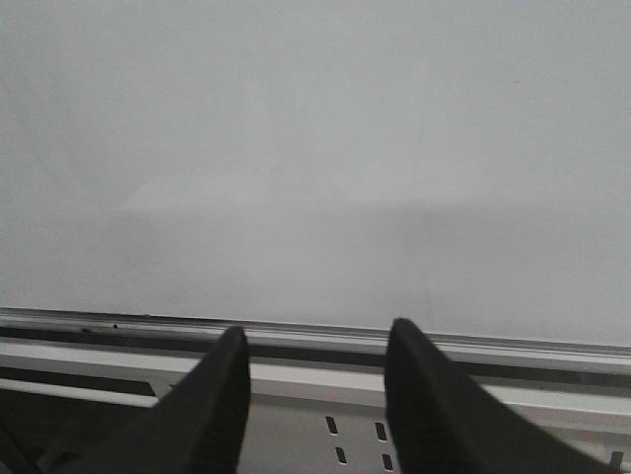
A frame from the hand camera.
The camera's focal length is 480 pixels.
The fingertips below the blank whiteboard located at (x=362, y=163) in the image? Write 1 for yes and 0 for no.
1

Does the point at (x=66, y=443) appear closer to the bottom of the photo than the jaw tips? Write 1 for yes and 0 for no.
1

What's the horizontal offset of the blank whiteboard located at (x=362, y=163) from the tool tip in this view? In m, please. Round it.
0.02 to the right

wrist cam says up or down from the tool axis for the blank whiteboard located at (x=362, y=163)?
up

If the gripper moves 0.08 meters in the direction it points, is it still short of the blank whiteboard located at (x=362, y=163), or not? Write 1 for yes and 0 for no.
1

